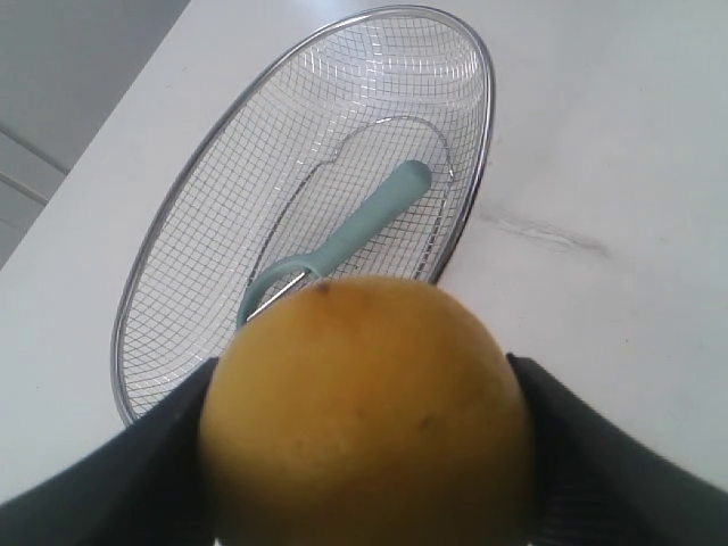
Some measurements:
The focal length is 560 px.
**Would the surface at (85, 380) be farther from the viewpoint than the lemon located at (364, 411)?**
yep

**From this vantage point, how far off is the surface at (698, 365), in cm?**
25.2 centimeters

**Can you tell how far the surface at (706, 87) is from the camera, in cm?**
31.8 centimeters

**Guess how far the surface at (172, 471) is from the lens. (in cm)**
8.6 centimeters

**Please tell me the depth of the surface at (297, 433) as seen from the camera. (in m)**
0.083 meters

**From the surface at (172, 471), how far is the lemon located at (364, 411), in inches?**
1.2 inches

